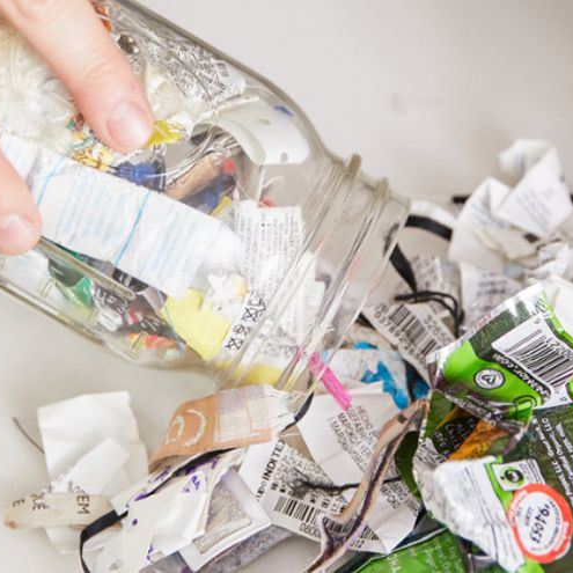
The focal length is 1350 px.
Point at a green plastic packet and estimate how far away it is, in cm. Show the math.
Location: (511, 362)
Edges: (449, 397), (564, 331)
Apparent size = √((564 - 449)² + (397 - 331)²) = 133 px
True size ≈ 3.4 cm
Depth = focal length × true size / apparent size = 1350 × 3.4 / 133 = 34.5 cm
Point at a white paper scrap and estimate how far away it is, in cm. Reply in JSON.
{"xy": [122, 220], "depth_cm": 33.4}
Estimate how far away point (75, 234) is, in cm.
33.6
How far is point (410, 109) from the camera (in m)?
0.496
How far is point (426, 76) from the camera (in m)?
0.506
